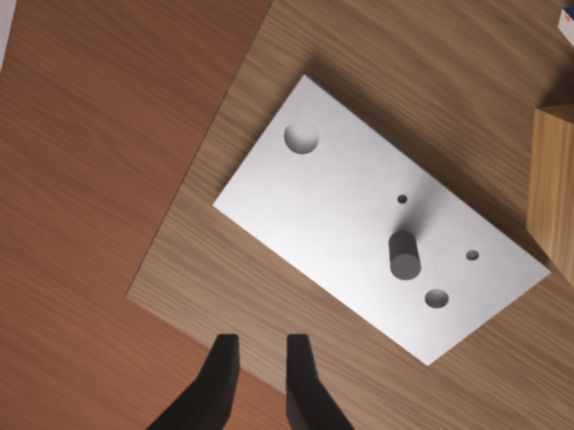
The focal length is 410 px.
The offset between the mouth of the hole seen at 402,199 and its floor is 0.007 metres.
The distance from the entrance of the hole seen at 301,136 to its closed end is 0.004 metres.
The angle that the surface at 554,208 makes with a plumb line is 0°.
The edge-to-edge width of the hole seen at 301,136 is 0.021 metres.
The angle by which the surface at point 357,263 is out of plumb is 90°.
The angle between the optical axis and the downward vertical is 26°.
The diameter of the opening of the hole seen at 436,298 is 0.015 metres.
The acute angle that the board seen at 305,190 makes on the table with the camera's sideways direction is 36°.
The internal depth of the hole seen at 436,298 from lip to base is 0.006 metres.
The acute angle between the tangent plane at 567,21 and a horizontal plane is 90°.
